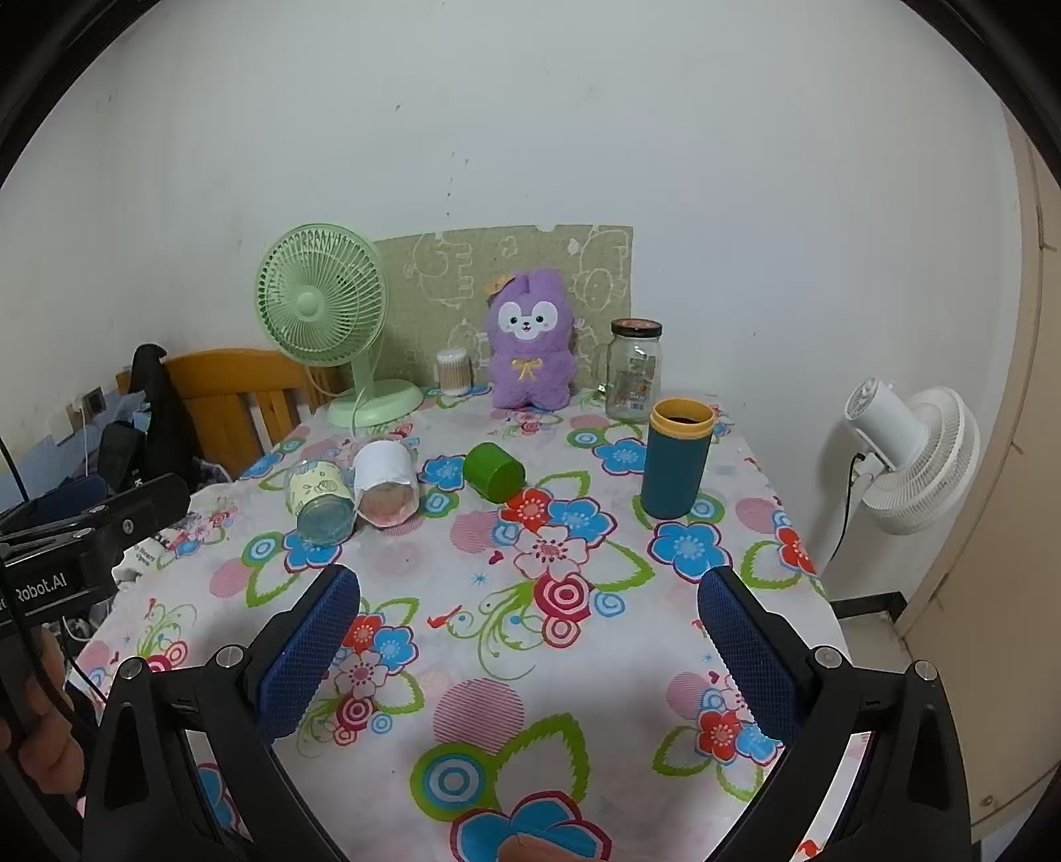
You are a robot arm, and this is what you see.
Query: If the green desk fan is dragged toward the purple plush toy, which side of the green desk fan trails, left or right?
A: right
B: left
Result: B: left
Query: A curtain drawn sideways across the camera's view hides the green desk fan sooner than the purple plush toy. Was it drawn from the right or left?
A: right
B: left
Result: B: left
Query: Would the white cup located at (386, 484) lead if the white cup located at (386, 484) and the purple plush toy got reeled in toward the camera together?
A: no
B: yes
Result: B: yes
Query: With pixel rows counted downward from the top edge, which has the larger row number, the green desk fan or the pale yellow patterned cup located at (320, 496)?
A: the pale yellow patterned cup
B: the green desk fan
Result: A: the pale yellow patterned cup
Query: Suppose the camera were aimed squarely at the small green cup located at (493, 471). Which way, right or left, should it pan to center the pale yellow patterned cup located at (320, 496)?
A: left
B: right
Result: A: left
